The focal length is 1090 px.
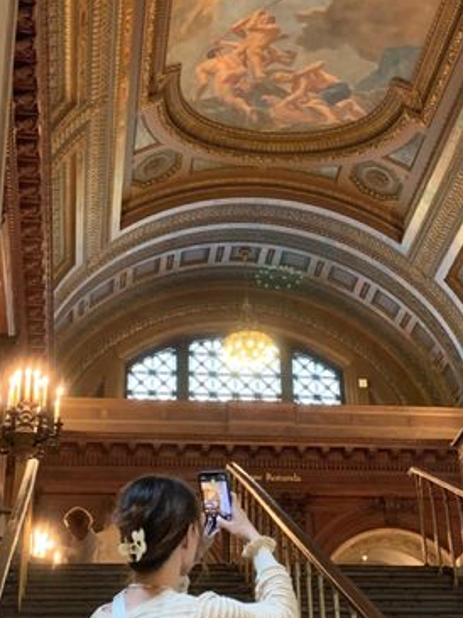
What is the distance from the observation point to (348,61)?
1641cm

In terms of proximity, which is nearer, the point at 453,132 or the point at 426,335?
the point at 453,132

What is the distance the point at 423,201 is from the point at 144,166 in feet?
15.0

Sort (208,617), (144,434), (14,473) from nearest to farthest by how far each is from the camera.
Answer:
1. (208,617)
2. (14,473)
3. (144,434)

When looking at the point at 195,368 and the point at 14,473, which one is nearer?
the point at 14,473

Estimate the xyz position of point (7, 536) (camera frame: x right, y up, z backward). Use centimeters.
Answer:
(-123, -125, -602)

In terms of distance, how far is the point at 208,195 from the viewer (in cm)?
1831

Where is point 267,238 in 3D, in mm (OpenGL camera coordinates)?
(650, 1252, -19429)

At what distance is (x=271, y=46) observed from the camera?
1620 cm

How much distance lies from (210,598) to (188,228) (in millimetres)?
16603

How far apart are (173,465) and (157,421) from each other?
859 millimetres

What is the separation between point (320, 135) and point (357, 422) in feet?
15.8

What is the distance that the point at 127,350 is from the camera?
19.8 metres

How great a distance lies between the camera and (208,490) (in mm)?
2671

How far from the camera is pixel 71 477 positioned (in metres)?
17.2

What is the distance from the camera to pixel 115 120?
50.7 feet

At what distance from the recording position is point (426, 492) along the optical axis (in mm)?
17270

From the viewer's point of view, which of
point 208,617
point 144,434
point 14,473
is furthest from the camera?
point 144,434

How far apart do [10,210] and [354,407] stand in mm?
8326

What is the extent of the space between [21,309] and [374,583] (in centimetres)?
712

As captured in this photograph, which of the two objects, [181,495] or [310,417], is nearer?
[181,495]

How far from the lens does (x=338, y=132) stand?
17734 mm

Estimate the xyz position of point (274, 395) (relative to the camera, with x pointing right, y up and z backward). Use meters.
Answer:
(0.78, -1.58, -19.79)
